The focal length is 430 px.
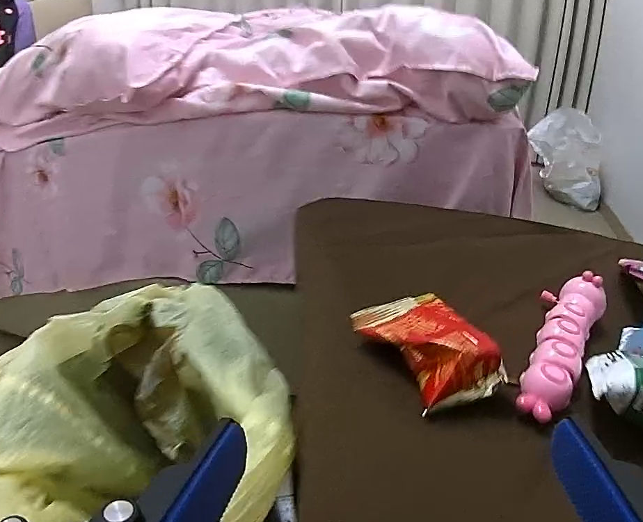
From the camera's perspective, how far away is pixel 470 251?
0.36 meters

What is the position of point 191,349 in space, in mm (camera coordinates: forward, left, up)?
(244, 79, -50)

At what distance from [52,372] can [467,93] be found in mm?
476

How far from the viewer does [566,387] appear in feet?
0.65

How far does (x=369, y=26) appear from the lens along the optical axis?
1.613 feet

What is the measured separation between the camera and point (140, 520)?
0.07m

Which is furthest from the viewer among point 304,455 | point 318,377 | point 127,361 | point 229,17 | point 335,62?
point 229,17

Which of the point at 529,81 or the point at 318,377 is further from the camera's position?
the point at 529,81

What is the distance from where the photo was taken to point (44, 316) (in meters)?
0.85

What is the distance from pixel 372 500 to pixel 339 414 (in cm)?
5.1

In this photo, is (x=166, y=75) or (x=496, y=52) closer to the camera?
(x=496, y=52)

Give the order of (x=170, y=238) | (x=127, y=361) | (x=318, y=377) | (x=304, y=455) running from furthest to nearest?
1. (x=170, y=238)
2. (x=127, y=361)
3. (x=318, y=377)
4. (x=304, y=455)

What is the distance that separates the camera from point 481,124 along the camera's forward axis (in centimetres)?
47.2

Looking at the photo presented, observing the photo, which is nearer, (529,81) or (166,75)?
(529,81)

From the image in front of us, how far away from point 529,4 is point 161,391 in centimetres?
228.9

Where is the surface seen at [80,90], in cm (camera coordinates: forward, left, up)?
(52.1, 36.1, 25.5)

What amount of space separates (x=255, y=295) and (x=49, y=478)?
475 mm

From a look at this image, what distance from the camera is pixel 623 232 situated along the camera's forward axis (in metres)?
1.38

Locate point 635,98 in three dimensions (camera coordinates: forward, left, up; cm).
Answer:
(131.8, -123.3, 72.7)

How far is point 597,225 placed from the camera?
4.918 ft

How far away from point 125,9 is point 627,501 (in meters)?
3.04

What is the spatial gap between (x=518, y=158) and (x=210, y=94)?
415mm

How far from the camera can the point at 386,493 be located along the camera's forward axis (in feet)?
0.55
